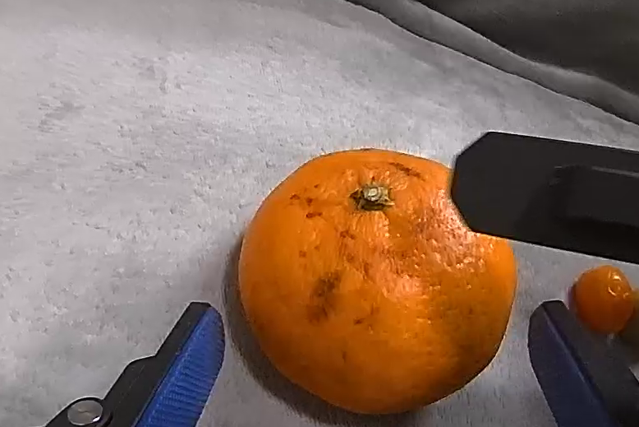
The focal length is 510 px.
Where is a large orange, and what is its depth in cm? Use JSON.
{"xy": [372, 298], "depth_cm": 10.3}
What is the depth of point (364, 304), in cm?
10.3
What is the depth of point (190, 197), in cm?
14.5
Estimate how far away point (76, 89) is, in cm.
14.5
